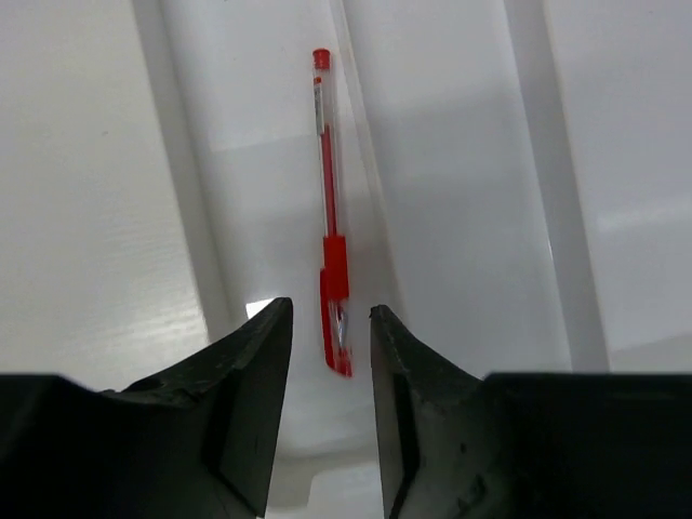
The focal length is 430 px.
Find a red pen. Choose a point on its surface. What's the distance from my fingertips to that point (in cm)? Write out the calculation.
Where the fingertips would meet: at (328, 311), depth: about 14.9 cm
Red pen: at (335, 270), depth: about 19.5 cm
Ahead = object depth - fingertip depth = 19.5 - 14.9 = 4.6 cm
Right of the fingertips: about 0.1 cm
Down from the fingertips: about -1.3 cm
Straight-line distance = sqrt(ahead^2 + right^2 + down^2) = sqrt(4.6^2 + 0.1^2 + (-1.3)^2) = 4.8 cm
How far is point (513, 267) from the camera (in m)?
0.201
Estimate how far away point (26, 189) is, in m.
0.196
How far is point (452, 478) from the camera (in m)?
0.047
